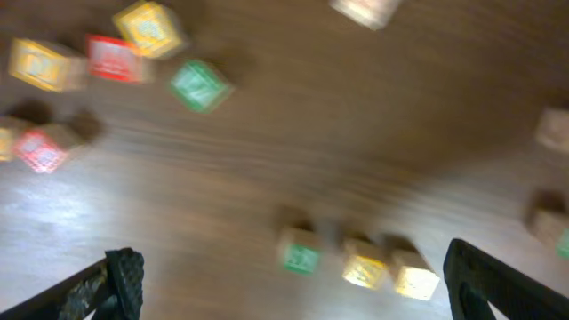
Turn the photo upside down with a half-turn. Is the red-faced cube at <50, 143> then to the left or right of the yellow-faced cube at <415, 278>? Right
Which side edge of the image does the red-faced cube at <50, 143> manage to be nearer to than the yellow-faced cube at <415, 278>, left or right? Left
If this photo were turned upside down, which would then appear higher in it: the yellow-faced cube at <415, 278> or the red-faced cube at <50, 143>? The yellow-faced cube
